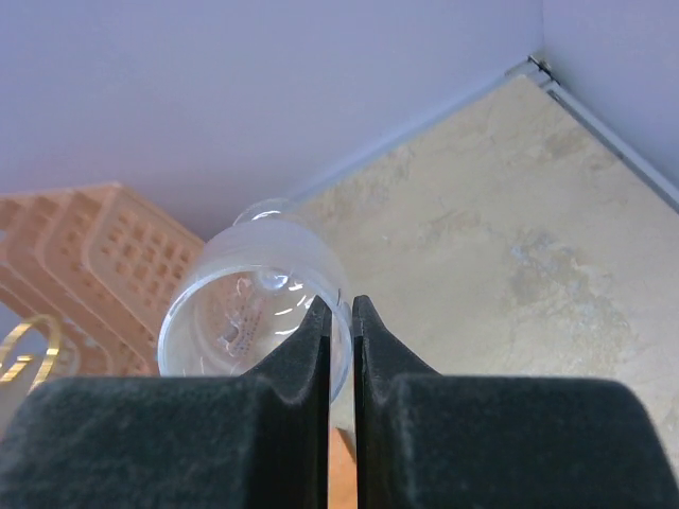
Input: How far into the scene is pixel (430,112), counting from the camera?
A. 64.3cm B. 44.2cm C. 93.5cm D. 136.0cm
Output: A
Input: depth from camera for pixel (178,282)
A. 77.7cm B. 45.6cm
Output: B
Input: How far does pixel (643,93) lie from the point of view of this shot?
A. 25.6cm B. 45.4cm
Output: B
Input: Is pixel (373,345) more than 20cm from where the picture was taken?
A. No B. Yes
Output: A
